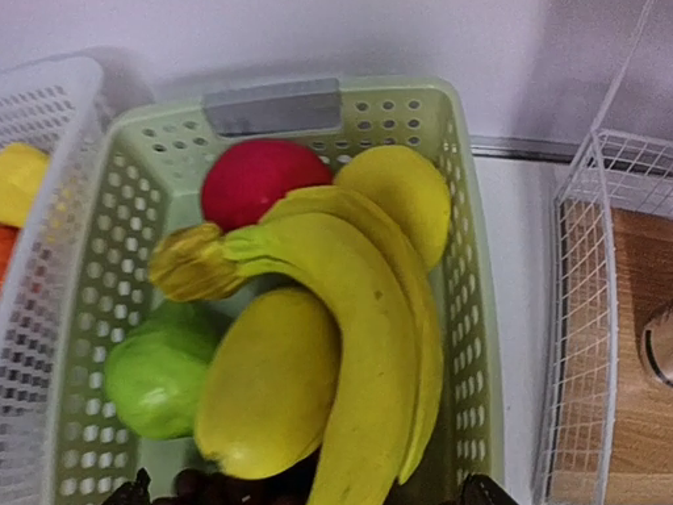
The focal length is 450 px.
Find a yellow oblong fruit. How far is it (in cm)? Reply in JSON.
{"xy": [392, 175], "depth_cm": 22.3}
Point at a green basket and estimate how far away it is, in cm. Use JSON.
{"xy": [162, 146], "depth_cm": 28.4}
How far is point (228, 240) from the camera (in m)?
0.209
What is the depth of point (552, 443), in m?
0.218
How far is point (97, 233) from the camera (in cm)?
24.1
